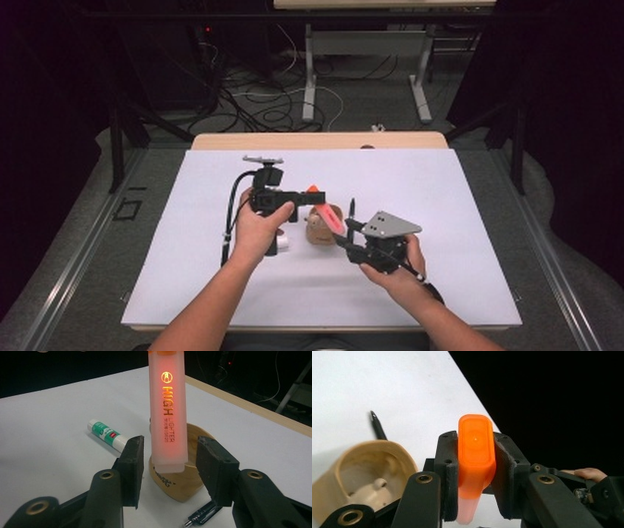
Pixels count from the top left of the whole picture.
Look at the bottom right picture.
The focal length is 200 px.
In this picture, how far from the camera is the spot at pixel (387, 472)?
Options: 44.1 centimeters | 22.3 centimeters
22.3 centimeters
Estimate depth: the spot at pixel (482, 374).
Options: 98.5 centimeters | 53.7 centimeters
98.5 centimeters
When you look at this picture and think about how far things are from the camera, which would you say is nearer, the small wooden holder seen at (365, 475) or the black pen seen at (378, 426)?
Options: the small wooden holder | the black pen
the small wooden holder
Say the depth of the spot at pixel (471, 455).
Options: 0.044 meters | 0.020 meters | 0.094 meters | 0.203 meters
0.094 meters
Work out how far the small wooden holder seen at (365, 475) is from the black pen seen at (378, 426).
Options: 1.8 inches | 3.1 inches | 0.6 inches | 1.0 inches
3.1 inches
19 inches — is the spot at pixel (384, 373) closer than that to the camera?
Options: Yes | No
Yes
